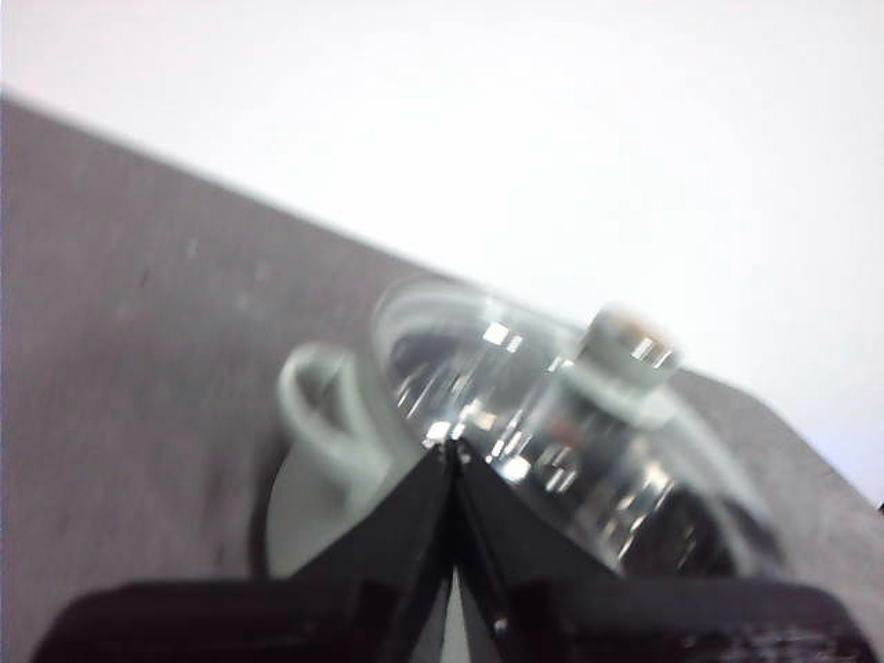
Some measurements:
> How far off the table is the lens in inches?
10.4 inches
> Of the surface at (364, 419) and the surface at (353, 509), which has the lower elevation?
the surface at (353, 509)
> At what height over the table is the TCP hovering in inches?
7.6 inches
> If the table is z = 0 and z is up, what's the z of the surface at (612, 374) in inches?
6.9 inches
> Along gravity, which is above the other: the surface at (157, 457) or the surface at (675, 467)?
the surface at (675, 467)
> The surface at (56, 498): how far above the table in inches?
0.0 inches
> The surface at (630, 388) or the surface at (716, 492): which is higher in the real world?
the surface at (630, 388)
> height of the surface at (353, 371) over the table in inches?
4.9 inches
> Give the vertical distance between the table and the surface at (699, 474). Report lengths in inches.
4.9 inches
